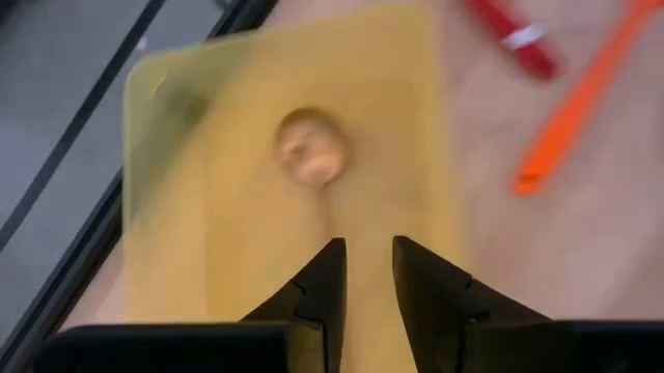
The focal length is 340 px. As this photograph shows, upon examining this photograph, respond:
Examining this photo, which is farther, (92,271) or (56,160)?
(56,160)

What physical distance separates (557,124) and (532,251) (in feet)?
0.260

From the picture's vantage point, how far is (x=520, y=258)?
20.7 cm

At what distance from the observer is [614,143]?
20.2 centimetres

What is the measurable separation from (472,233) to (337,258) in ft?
0.508

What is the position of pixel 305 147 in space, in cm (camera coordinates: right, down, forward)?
(-2.1, -3.0, 24.1)

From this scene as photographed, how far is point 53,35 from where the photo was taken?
145.7cm

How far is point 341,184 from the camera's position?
23.8cm

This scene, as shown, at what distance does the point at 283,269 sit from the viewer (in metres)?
0.242

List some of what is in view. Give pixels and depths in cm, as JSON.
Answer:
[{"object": "pale wooden spoon", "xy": [310, 150], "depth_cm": 24.1}, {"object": "yellow tray", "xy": [229, 207], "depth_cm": 25.7}]

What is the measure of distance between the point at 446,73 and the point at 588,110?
9.0cm

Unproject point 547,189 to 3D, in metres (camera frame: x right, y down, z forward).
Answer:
(0.132, -0.001, 0.208)

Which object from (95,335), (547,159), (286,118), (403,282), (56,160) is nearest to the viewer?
(95,335)

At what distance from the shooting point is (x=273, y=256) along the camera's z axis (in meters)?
0.245

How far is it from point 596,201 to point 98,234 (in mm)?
357

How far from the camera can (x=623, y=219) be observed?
19.7 centimetres

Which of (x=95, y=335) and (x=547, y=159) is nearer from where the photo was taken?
(x=95, y=335)

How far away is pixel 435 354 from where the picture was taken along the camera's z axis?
0.073m
